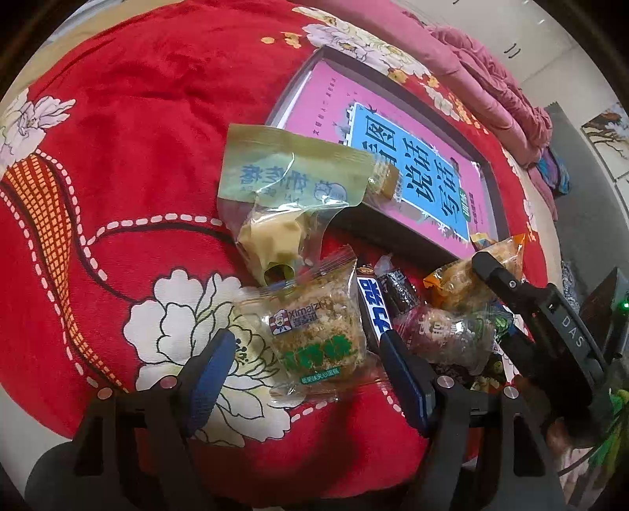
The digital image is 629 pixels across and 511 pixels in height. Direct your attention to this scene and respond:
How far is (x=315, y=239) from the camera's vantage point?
120 mm

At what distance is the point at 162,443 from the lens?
0.141 ft

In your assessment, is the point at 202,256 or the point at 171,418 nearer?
the point at 171,418

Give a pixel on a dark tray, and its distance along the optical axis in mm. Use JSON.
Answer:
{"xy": [413, 242], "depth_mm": 156}

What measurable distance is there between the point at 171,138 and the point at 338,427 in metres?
0.21

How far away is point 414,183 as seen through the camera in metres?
0.21

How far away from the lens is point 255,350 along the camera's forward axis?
117 mm

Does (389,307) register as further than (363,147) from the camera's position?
No

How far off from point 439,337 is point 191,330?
144 mm

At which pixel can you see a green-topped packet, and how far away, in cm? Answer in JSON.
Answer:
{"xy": [283, 184], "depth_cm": 11.5}

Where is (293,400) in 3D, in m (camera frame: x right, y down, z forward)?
(-0.009, 0.070, 0.117)

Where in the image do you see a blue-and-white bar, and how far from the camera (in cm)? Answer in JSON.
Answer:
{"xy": [374, 314], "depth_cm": 13.6}

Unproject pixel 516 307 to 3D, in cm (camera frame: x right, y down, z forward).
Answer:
(13.7, 2.5, 11.5)

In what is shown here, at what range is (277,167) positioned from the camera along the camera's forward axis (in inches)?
4.50

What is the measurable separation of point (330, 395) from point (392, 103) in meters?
0.33

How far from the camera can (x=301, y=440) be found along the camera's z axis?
0.11 metres

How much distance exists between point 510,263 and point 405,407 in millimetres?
166

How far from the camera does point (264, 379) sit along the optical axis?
0.374 feet

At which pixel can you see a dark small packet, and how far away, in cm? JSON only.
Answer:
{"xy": [400, 291], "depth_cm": 14.8}

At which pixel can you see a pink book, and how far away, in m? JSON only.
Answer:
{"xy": [354, 117], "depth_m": 0.207}

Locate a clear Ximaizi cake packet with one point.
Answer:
(314,334)

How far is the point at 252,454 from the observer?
0.10m

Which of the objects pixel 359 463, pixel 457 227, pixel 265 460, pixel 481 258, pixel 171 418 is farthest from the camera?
pixel 457 227
